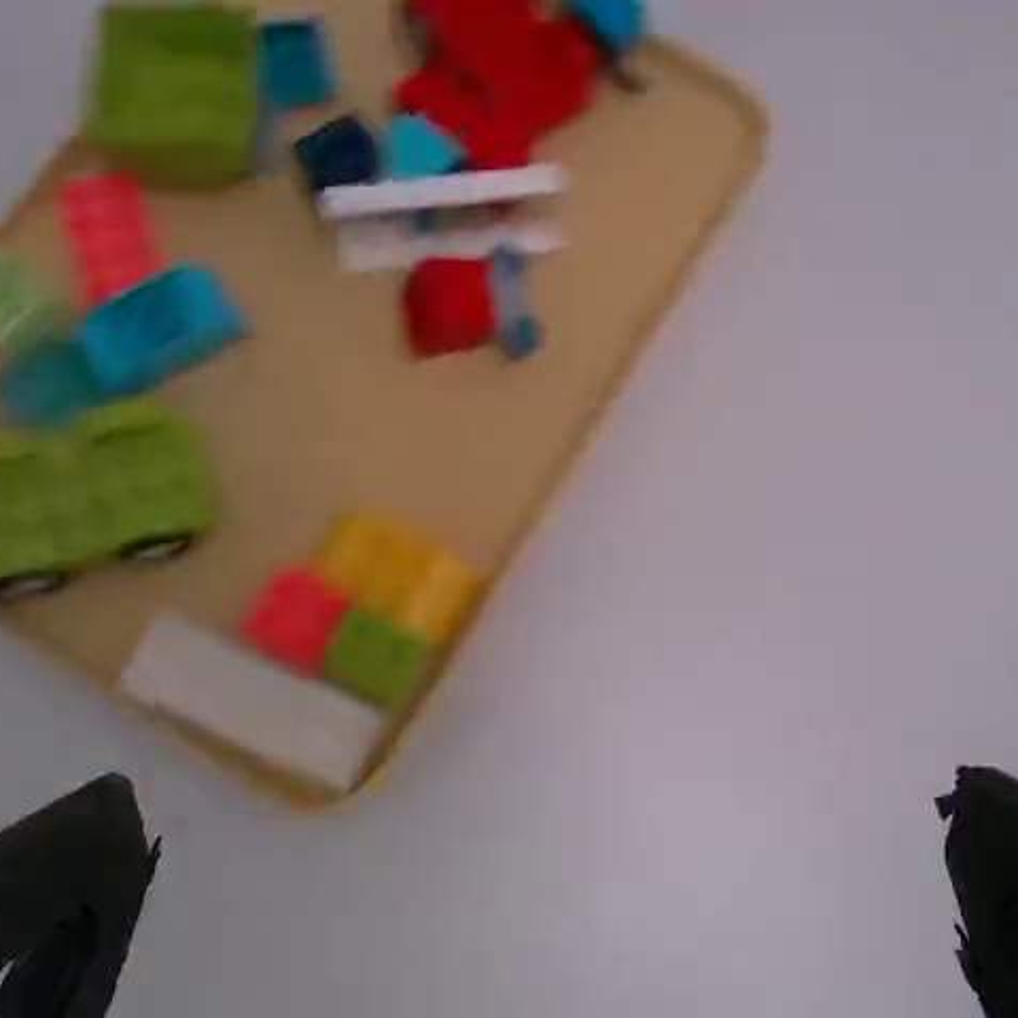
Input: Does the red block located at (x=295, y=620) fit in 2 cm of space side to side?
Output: No
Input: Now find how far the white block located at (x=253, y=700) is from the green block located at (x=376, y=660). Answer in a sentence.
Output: In the real scene, the green block located at (x=376, y=660) and the white block located at (x=253, y=700) are separated by 5.1 cm, point to point.
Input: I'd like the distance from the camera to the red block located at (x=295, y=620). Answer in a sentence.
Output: Looking through the camera, the red block located at (x=295, y=620) is about 31.4 cm away.
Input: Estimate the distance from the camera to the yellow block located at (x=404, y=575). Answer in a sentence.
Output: In this image, the depth of the yellow block located at (x=404, y=575) is roughly 32.6 cm.
